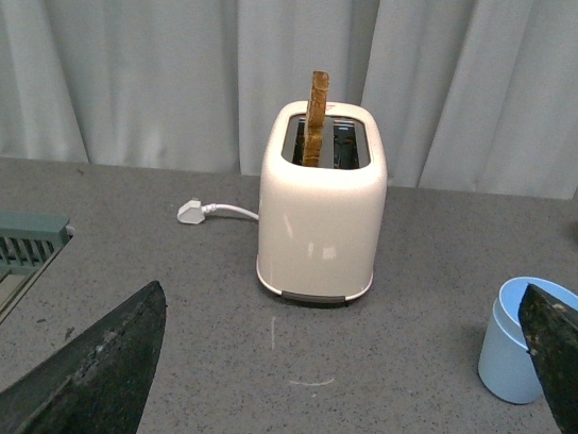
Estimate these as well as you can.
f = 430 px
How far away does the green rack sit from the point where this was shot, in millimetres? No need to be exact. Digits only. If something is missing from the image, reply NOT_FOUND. 596
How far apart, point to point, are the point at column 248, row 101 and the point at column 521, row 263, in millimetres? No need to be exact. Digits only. 463
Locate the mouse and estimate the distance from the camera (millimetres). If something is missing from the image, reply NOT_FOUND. NOT_FOUND
